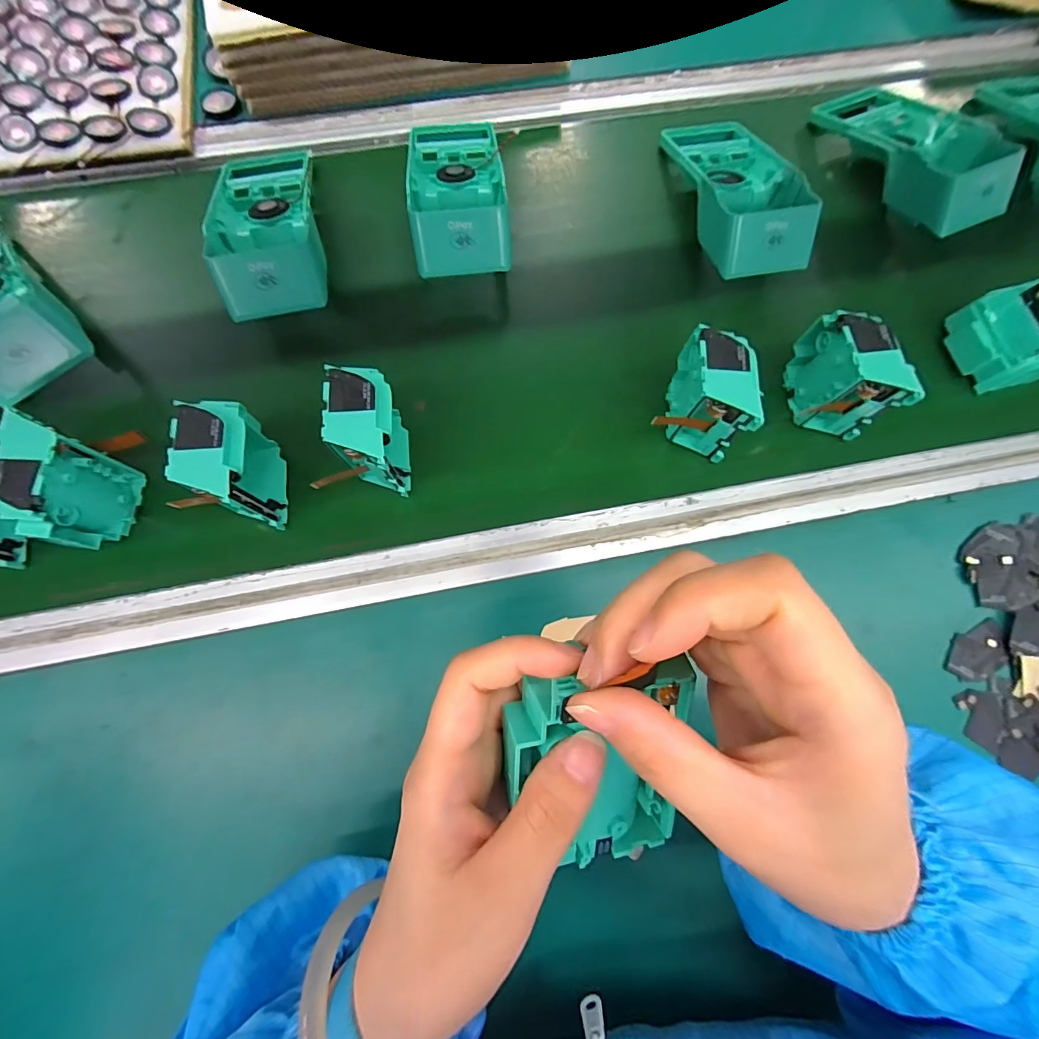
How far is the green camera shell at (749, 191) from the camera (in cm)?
41.3
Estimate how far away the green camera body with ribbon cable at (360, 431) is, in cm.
32.6
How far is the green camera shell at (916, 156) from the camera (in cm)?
43.3
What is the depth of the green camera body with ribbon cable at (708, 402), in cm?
34.7
